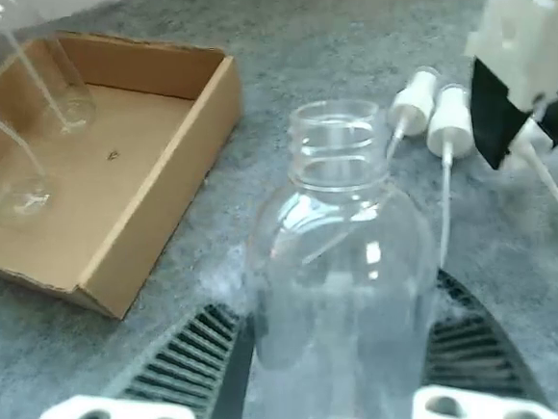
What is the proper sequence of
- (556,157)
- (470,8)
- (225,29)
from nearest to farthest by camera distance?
(556,157) → (470,8) → (225,29)

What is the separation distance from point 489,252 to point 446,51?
0.500 feet

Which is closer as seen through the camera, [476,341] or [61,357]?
[476,341]

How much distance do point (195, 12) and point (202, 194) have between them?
0.626ft

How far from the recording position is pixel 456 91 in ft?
0.820

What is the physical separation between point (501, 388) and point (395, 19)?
11.69 inches

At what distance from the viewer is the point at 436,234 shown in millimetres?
215

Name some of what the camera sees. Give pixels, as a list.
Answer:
- upright clear bottle [340,265]

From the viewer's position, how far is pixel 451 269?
0.203 metres

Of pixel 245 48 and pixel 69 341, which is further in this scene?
pixel 245 48

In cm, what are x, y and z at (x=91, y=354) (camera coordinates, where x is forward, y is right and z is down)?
(20.5, -8.8, 6.8)

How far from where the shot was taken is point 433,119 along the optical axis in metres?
0.240

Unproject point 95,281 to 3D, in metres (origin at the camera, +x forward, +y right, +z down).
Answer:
(0.184, -0.077, 0.030)

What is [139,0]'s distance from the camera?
1.265 feet

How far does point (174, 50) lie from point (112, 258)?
0.140m

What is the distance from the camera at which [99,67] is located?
303mm

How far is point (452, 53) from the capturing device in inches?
11.35

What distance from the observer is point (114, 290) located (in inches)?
7.80
